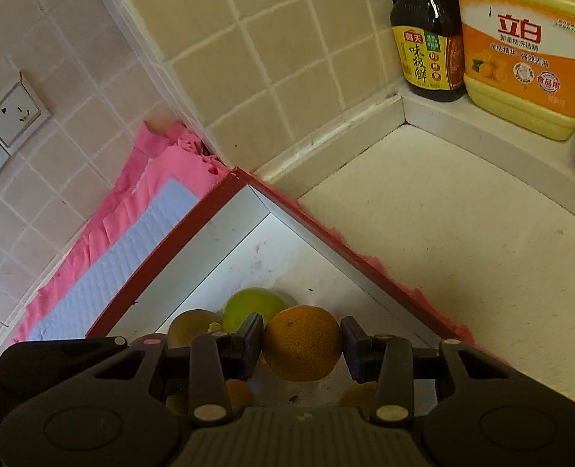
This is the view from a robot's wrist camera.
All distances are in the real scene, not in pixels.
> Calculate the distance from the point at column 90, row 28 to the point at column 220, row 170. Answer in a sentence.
Going straight from the point at column 90, row 28 to the point at column 220, row 170 covers 29.0 cm.
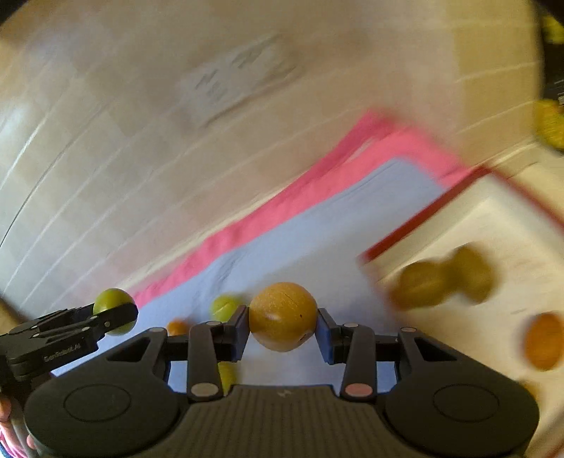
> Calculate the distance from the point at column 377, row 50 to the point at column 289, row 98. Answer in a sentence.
Going straight from the point at column 377, row 50 to the point at column 289, row 98 covers 17.9 cm.
